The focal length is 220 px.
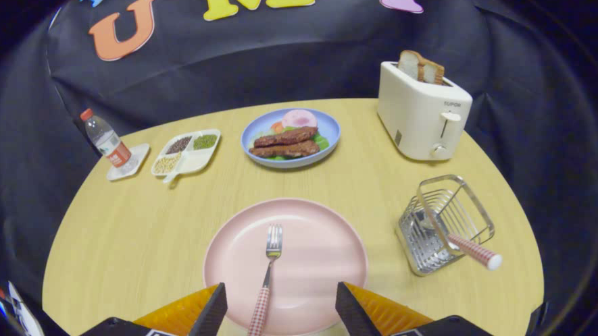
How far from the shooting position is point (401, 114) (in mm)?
358

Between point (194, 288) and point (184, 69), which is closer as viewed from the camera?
point (194, 288)

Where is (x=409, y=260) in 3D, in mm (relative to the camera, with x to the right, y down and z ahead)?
(144, 129, 227)

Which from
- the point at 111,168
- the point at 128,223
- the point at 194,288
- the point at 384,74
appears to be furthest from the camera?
the point at 111,168

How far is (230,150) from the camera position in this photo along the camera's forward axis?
1.501ft

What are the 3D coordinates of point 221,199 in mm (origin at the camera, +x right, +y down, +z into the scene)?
(-129, 59, 347)

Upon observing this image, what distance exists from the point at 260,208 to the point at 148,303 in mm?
243

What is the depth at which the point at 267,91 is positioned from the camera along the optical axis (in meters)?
0.67

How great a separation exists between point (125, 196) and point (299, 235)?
0.42 meters

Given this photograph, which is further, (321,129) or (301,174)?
(321,129)

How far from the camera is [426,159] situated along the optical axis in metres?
0.37

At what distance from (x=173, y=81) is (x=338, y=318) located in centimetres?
81.6

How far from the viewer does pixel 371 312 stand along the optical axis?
0.09 m

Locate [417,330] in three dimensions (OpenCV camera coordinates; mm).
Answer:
(54, 76, 55)

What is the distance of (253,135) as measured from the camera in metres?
0.45

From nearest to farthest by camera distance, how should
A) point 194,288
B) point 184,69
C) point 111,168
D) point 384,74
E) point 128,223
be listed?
point 194,288 < point 128,223 < point 384,74 < point 111,168 < point 184,69

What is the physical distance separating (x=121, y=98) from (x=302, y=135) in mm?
746

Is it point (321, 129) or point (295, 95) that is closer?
point (321, 129)

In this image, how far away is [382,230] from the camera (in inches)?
10.76

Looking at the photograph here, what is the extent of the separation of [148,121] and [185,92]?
0.22 metres

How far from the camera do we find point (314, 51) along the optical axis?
57.6 cm

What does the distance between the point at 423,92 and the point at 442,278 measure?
0.30 meters

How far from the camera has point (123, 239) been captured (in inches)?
11.18
